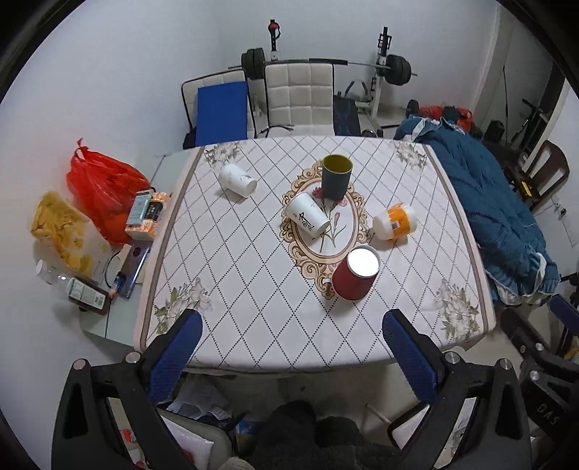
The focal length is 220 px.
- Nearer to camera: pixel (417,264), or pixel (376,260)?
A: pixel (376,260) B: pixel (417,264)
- A
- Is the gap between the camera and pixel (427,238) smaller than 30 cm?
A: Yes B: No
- B
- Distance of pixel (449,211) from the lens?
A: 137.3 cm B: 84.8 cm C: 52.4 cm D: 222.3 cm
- C
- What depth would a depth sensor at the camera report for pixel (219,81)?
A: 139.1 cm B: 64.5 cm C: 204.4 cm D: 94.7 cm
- D
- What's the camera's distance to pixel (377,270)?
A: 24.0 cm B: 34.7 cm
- B
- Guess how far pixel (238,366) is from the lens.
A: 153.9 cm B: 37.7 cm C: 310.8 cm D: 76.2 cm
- B
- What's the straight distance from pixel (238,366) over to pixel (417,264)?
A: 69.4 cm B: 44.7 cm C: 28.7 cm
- B
